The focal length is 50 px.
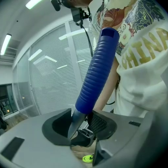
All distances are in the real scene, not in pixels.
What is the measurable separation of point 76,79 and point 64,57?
451 millimetres

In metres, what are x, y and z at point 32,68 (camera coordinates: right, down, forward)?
(-1.323, -0.428, 0.860)

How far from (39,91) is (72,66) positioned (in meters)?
0.97

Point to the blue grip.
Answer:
(98, 71)

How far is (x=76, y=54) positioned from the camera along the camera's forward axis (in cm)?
74.5

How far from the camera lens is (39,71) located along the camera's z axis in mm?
839

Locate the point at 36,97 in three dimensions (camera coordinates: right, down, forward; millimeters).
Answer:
(-1240, 356, 928)

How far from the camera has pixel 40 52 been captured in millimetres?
797

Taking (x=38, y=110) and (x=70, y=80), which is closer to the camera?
(x=70, y=80)

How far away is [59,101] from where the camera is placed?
0.86 metres

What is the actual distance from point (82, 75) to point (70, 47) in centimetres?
56.2

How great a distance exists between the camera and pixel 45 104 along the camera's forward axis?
910 mm

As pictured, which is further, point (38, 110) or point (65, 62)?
point (38, 110)

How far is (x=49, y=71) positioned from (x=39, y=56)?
0.57m

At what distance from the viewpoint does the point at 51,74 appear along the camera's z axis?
0.82 metres

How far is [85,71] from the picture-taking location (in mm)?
762

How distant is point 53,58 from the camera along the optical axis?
2.574 feet
